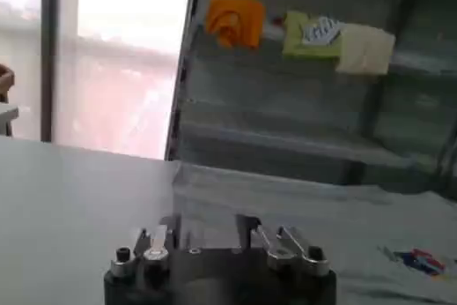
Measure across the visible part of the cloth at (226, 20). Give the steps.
Real size ≈ 17.8 cm
Endpoints: (206, 18), (262, 24)
Size in the image = √((262 − 206)² + (24 − 18)²) = 56 px
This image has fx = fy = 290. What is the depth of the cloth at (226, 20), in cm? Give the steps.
Distance from the camera = focal length × real size ÷ size in the image = 290 × 17.8 ÷ 56 = 92.2 cm
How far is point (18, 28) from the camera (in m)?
1.495
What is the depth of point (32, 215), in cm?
29.8
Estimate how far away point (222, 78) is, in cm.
135.0
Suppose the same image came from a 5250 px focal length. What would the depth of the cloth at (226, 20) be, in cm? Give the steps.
Distance from the camera = focal length × real size ÷ size in the image = 5250 × 17.8 ÷ 56 = 1668.8 cm
